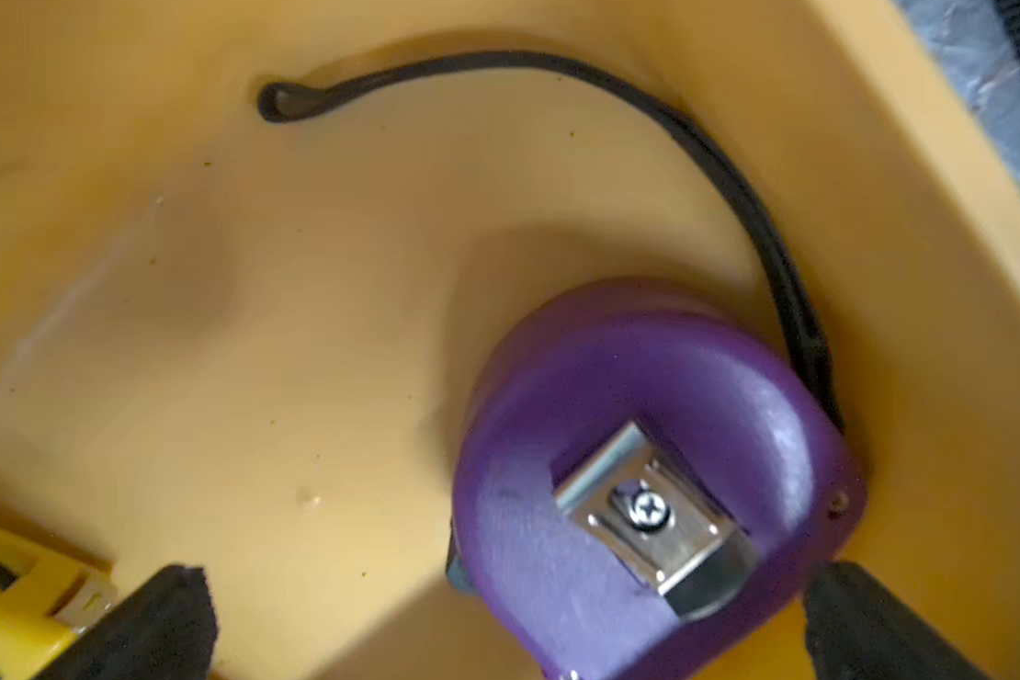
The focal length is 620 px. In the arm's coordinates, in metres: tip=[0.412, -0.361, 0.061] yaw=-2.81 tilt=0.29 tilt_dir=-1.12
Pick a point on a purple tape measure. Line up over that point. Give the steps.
Purple tape measure: at (636, 486)
Where the gripper would land: (493, 548)
Error right in the image ≈ 0.024 m
Error up in the image ≈ 0.014 m
Image right, in the arm's axes = (cos(yaw), sin(yaw)) = (cos(-2.81), sin(-2.81)) = (-0.946, -0.326)
Image up, in the arm's axes = (-sin(yaw), cos(yaw)) = (0.326, -0.946)
Move = error right × image right + error up × image up = 0.024 × (-0.946, -0.326) + 0.014 × (0.326, -0.946) = (-0.018, -0.021) m
New position = tip + move = (0.412, -0.361) + (-0.018, -0.021) = (0.394, -0.382) m
Distance to move = √((-0.018)² + (-0.021)²) = 0.028 m
Already lined up (within 0.02 m)? 0.028 ≥ 0.02, so no
